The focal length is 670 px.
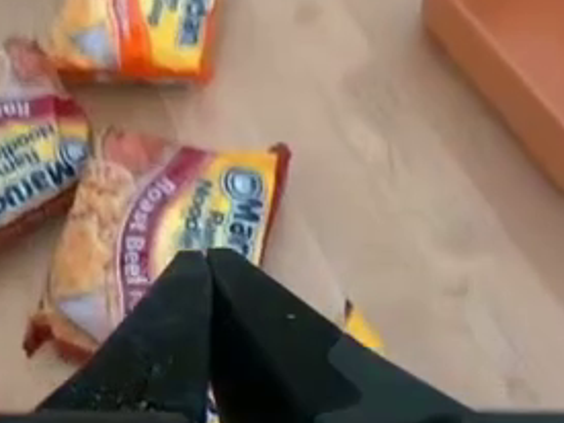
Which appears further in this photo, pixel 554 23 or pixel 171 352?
pixel 554 23

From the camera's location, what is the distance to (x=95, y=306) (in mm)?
300

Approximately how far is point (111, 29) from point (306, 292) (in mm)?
196

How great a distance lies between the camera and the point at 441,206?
1.255ft

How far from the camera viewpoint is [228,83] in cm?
42.0

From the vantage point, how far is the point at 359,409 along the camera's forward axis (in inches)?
2.44

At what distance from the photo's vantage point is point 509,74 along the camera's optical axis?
375 millimetres

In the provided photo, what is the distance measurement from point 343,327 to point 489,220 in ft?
0.335

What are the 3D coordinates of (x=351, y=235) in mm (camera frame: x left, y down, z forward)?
(-35, 12, 370)

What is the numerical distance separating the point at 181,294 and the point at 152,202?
0.249 metres

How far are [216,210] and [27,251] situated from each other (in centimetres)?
11.1

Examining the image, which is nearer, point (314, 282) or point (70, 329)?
point (70, 329)

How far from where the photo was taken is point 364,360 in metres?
0.072

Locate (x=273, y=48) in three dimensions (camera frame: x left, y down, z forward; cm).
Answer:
(0.6, -10.7, 43.7)

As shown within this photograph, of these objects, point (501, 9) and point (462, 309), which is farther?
point (501, 9)

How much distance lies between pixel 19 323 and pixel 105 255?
65mm

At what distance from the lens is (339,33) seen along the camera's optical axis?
446mm

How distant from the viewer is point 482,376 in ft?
1.104

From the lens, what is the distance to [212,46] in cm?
43.4

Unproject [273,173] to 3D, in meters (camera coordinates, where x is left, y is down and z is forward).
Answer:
(0.006, -0.020, 0.348)

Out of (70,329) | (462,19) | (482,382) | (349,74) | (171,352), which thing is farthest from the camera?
(349,74)

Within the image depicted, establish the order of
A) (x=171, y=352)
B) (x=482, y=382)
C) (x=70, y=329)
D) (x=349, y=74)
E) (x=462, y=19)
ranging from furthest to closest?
1. (x=349, y=74)
2. (x=462, y=19)
3. (x=482, y=382)
4. (x=70, y=329)
5. (x=171, y=352)

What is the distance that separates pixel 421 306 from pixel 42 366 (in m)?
0.190
